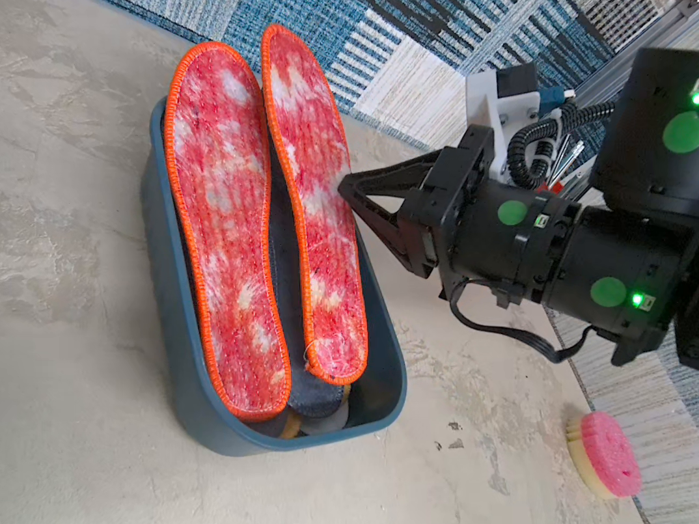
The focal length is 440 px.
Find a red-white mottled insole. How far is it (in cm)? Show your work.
Position in the image: (303, 118)
Edge pixels: (291, 31), (348, 383)
Size in pixels = √((348 − 291)² + (383 − 31)²) = 357 px
Actual size ≈ 24.2 cm
Depth = focal length × actual size / size in pixels = 440 × 24.2 / 357 = 29.8 cm
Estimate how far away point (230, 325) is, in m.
0.273
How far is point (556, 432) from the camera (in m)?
0.555
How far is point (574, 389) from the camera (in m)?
0.646
